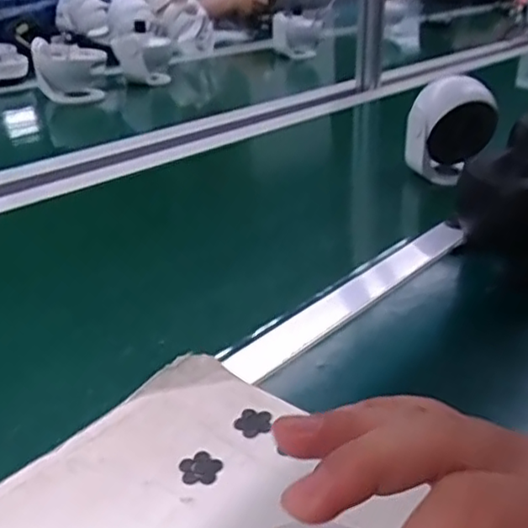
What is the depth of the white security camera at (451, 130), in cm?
85.3
